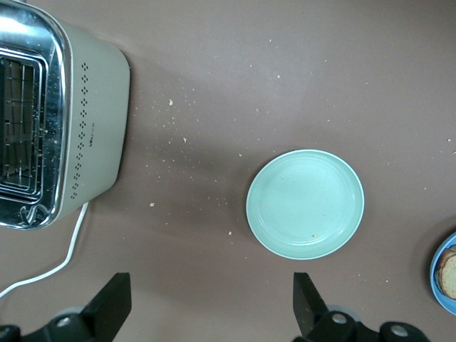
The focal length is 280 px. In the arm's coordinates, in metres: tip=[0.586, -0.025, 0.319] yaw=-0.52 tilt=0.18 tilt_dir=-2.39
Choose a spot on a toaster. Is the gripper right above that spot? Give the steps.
Toaster: at (65, 78)
Where the gripper would land: (234, 161)
Gap right in the picture ≈ -0.165 m
Gap up in the picture ≈ 0.128 m
Picture right, in the arm's axes = (cos(yaw), sin(yaw)) = (cos(-0.52), sin(-0.52)) = (0.868, -0.497)
Picture up, in the arm's axes = (-sin(yaw), cos(yaw)) = (0.497, 0.868)
Move = gap right · picture right + gap up · picture up = -0.165 · (0.868, -0.497) + 0.128 · (0.497, 0.868) = (-0.080, 0.193) m
Target = tip + move = (0.586, -0.025) + (-0.080, 0.193) = (0.506, 0.168) m
Length of the move = √((-0.080)² + 0.193²) = 0.209 m
Lined up (within 0.02 m)? 0.209 ≥ 0.02, so no
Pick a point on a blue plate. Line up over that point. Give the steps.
Blue plate: at (306, 196)
Where the gripper would land: (234, 161)
Gap right in the picture ≈ 0.127 m
Gap up in the picture ≈ -0.060 m
Picture right, in the arm's axes = (cos(yaw), sin(yaw)) = (cos(-0.52), sin(-0.52)) = (0.868, -0.497)
Picture up, in the arm's axes = (-sin(yaw), cos(yaw)) = (0.497, 0.868)
Move = gap right · picture right + gap up · picture up = 0.127 · (0.868, -0.497) + (-0.060) · (0.497, 0.868) = (0.080, -0.115) m
Target = tip + move = (0.586, -0.025) + (0.080, -0.115) = (0.666, -0.140) m
Length of the move = √(0.080² + (-0.115)²) = 0.140 m
Already lined up (within 0.02 m)? 0.140 ≥ 0.02, so no
